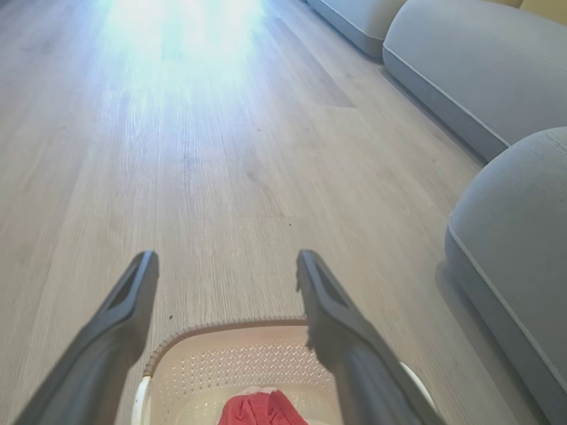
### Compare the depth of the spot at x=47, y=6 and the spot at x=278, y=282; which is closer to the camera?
The spot at x=278, y=282.

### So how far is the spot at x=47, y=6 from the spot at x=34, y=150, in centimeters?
Approx. 142.6 cm.

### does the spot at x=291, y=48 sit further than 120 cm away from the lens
Yes.

